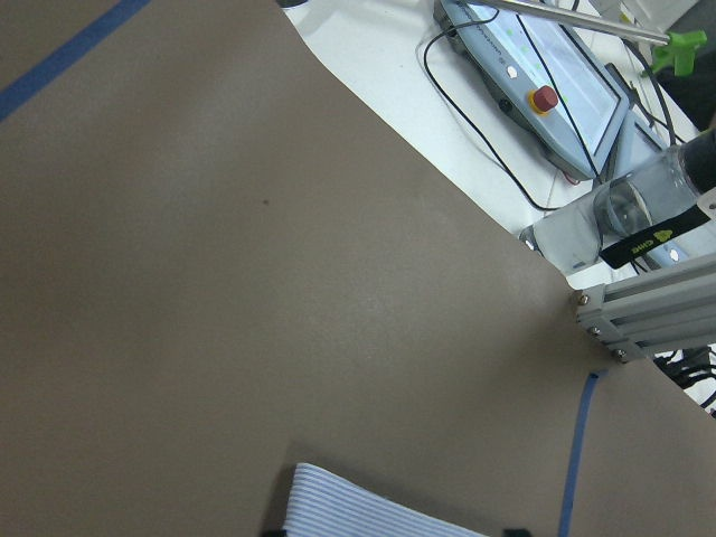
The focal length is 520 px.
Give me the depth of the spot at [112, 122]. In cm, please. 26.1 cm.
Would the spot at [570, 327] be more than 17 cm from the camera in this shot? Yes.
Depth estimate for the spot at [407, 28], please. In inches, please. 23.0 in.
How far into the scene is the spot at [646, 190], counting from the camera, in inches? 17.9 in.
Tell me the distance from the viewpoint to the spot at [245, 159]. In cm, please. 29.7 cm.
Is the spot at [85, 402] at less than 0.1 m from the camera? No.
